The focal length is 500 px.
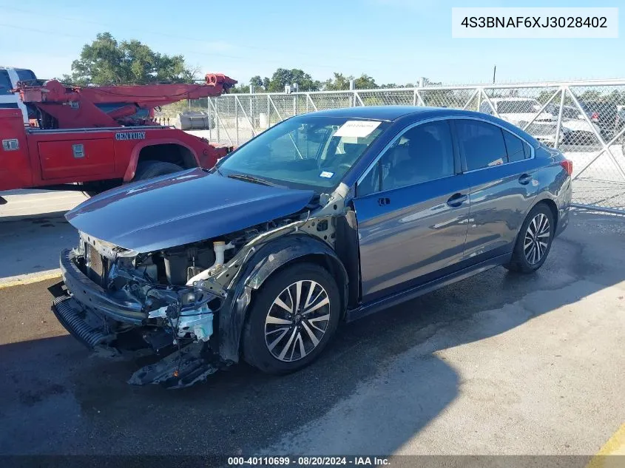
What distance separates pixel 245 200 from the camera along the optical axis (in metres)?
3.39

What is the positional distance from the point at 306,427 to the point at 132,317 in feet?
4.01

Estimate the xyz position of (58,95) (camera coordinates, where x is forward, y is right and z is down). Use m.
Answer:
(7.71, -3.96, -2.15)

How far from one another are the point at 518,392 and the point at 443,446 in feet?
2.73

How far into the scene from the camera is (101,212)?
352cm

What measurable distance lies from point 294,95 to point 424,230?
9.71 m

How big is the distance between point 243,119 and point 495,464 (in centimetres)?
1398

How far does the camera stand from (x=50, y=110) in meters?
7.90

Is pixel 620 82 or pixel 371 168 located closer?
pixel 371 168

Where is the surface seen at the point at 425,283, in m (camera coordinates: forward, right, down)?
(4.16, 0.95, 0.42)

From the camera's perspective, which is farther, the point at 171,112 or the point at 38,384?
the point at 171,112

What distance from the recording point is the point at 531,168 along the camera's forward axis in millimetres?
4941

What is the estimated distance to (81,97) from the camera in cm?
801

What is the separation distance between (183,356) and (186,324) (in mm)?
298

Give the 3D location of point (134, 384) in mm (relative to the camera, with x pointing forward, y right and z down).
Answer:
(3045, -1094, 926)

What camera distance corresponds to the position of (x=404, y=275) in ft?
12.9

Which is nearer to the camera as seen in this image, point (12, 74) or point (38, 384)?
point (38, 384)

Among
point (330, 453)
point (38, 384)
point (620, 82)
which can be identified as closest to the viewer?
point (330, 453)

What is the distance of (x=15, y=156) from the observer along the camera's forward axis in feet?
21.7

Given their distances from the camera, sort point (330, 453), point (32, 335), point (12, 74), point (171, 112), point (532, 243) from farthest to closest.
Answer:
point (171, 112)
point (12, 74)
point (532, 243)
point (32, 335)
point (330, 453)

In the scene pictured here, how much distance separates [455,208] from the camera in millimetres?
4148

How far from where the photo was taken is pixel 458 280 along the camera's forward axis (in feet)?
14.6

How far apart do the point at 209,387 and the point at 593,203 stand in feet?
27.3
